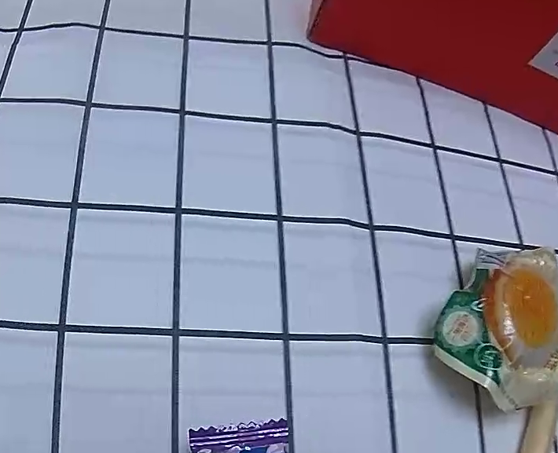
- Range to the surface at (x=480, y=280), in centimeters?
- That's 20.7cm.
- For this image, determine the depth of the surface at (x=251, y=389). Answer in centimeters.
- That's 18.8cm.
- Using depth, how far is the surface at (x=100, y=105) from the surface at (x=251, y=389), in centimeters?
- Somewhere around 12.7cm.
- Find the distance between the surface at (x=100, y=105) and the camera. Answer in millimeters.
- Its depth is about 227mm.
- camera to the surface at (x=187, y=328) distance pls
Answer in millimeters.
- 192mm or so.
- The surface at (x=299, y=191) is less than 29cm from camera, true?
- yes
